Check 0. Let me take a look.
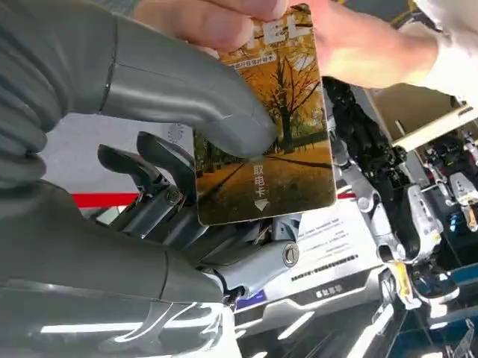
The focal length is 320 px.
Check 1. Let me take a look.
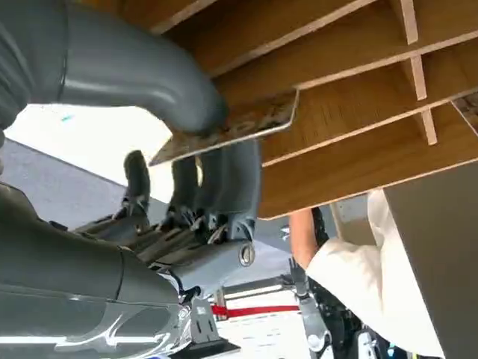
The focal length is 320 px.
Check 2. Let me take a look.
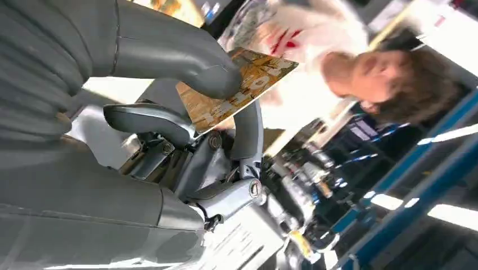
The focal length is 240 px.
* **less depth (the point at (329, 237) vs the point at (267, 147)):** The point at (329, 237).
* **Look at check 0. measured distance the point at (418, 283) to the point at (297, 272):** 6.75 meters.
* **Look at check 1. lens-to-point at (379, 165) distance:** 0.15 meters.
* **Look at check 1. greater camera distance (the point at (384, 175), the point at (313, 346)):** The point at (313, 346).
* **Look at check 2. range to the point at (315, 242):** 1.88 meters.
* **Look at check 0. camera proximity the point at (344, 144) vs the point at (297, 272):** The point at (344, 144).
